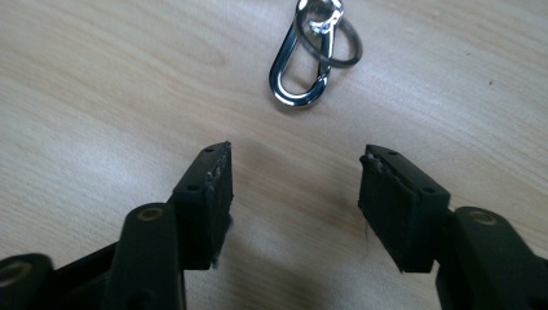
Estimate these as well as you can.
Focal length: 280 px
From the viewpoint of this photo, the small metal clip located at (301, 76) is 118 millimeters away.
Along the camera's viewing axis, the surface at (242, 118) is 118 millimeters out.
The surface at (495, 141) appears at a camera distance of 117 millimeters.
